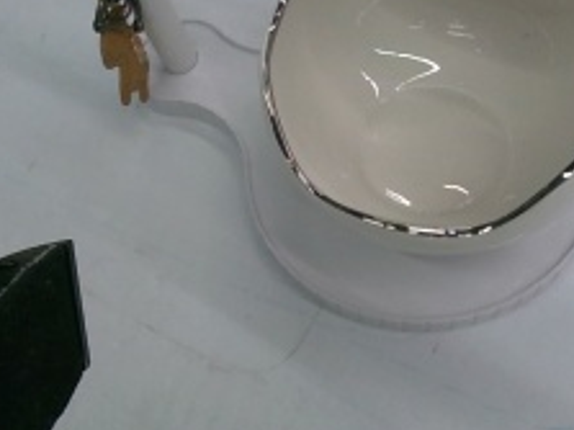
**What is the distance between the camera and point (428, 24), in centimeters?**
25.1 cm

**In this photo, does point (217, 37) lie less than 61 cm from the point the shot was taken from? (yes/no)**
yes

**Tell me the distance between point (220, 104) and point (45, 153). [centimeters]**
11.0 cm

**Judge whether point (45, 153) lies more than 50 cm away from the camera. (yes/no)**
no

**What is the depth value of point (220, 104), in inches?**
12.1 in

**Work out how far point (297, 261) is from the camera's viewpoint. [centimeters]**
26.2 cm

